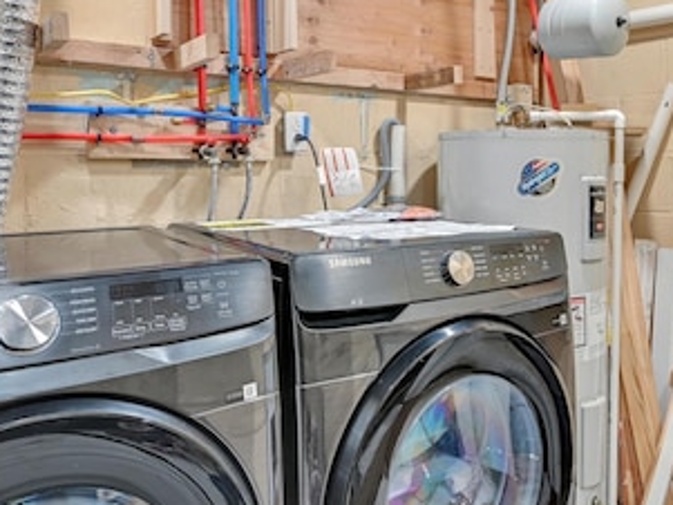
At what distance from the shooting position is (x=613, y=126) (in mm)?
2347

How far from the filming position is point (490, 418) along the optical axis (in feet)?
5.10

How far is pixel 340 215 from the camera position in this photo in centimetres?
202

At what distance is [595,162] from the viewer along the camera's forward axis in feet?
6.82

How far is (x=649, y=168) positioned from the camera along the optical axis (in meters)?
2.41

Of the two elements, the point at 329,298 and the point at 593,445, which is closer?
the point at 329,298

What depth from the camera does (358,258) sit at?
1305 millimetres

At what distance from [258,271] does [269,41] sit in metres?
1.09

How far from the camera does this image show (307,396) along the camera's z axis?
1253mm

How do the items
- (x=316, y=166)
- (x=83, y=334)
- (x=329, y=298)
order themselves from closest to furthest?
(x=83, y=334) < (x=329, y=298) < (x=316, y=166)

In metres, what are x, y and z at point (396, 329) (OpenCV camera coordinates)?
(0.13, 0.15, 1.32)

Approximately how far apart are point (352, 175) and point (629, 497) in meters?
1.52

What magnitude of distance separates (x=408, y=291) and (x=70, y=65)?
1.14 metres

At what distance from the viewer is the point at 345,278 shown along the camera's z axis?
4.21 ft

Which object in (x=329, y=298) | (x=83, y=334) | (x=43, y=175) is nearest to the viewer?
(x=83, y=334)

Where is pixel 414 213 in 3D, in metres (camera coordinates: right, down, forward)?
(0.25, -0.13, 2.02)

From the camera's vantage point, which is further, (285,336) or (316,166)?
(316,166)

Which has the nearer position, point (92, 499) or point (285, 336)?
point (92, 499)

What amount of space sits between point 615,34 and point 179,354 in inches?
65.9

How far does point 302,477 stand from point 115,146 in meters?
1.07

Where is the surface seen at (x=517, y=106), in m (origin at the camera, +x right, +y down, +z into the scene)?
(0.67, -0.54, 2.29)

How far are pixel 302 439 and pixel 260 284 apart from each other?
0.97 ft

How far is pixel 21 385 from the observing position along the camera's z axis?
0.97 meters
